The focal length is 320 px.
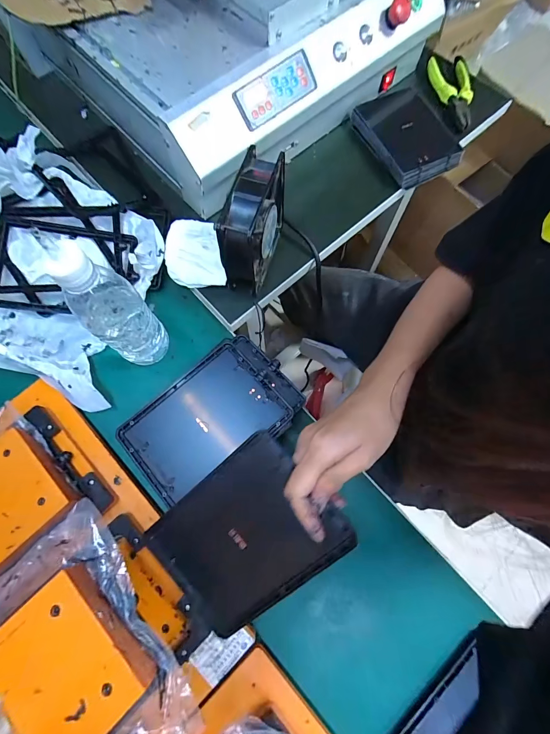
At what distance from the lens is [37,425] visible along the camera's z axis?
1.135ft

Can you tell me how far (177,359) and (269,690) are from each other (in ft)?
1.194

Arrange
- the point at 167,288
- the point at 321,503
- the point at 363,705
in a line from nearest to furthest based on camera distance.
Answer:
1. the point at 321,503
2. the point at 363,705
3. the point at 167,288

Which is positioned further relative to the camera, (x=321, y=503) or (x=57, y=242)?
(x=57, y=242)

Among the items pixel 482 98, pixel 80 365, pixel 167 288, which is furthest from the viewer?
pixel 482 98

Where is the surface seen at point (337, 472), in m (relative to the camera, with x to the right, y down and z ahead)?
(0.048, 0.082, 0.244)

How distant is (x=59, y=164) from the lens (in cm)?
44.1

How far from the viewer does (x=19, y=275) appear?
1.323 ft

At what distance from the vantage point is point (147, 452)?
0.338m

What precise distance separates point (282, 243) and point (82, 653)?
0.472 meters

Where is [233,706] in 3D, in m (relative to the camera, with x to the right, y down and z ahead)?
(-0.039, 0.314, 0.283)

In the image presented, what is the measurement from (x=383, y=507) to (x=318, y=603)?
125 millimetres

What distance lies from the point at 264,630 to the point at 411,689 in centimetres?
15.7

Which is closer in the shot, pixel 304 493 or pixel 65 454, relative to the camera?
pixel 304 493

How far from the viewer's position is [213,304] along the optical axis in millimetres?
432

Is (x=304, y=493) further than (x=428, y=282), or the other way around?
(x=428, y=282)

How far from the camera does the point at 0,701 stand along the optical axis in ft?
0.672

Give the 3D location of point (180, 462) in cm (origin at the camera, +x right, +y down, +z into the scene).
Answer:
(-10.1, 10.3, 33.4)

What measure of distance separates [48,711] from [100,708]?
35mm

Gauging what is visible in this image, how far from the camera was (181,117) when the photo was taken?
36.6 centimetres

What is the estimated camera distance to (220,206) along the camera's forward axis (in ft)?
1.472

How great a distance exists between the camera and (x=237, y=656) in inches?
11.74

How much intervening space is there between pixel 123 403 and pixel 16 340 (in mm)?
150
